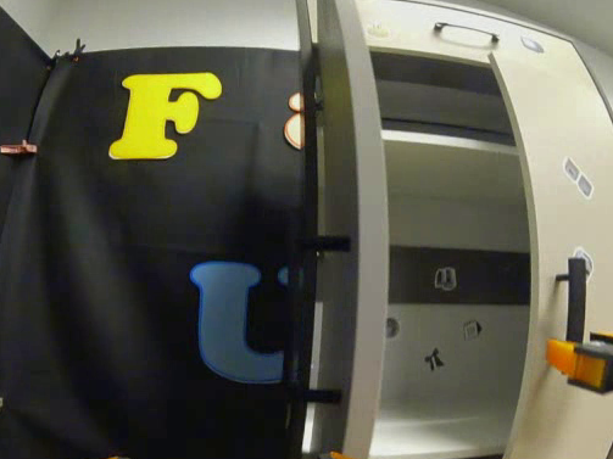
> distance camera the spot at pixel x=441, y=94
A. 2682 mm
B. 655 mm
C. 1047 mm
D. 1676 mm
B
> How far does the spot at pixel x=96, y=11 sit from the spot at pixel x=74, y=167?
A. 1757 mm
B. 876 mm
B
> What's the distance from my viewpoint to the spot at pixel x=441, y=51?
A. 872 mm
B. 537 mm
B
